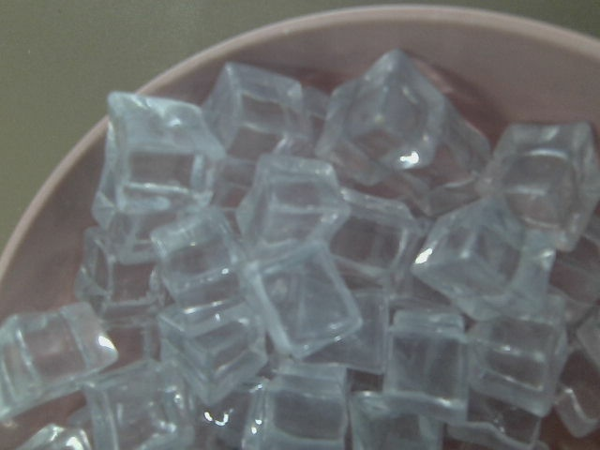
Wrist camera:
Please report the distance between the lens and the point at [85, 46].
[1] 3.2 inches [2] 4.5 inches [3] 6.5 inches [4] 9.4 inches
[4] 9.4 inches
How far is the point at [29, 407] located from the point at [11, 81]?
[1] 4.4 inches [2] 8.2 inches
[2] 8.2 inches
What is the distance between the camera and the point at [172, 103]?
[1] 2.1 inches [2] 4.4 inches
[2] 4.4 inches
